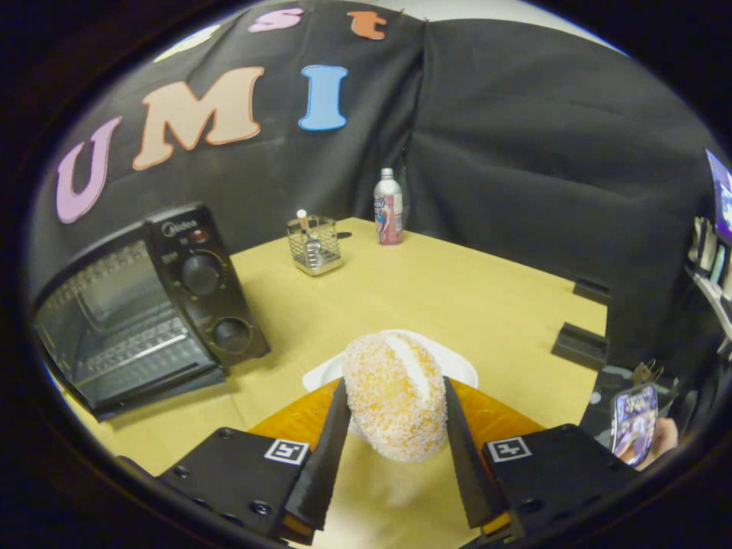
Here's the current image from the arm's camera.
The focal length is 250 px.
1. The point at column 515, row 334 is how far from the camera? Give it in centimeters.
That's 26.2 cm.
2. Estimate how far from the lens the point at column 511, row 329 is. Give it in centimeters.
Its depth is about 27.2 cm.
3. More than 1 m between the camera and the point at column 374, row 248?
No.
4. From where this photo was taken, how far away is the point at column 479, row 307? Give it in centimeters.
Roughly 33.0 cm from the viewpoint.
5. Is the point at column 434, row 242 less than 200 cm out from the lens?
Yes.
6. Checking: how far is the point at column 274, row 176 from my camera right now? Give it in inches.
About 24.6 in.
